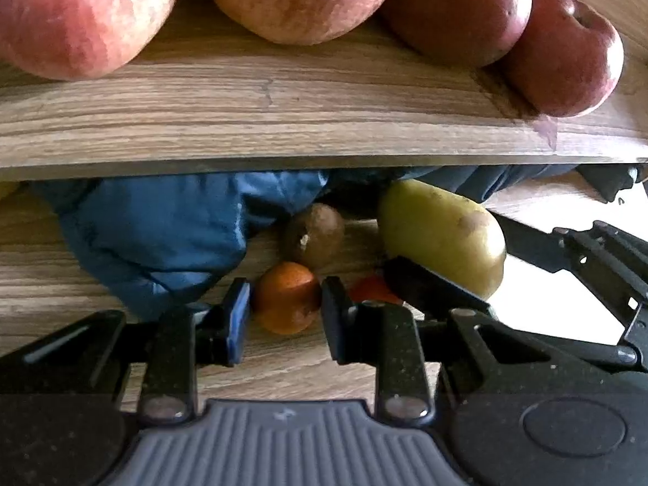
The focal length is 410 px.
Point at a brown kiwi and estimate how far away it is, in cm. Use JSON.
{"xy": [314, 233], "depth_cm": 17.3}
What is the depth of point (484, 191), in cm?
22.0
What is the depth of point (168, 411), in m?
0.059
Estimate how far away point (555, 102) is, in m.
0.161
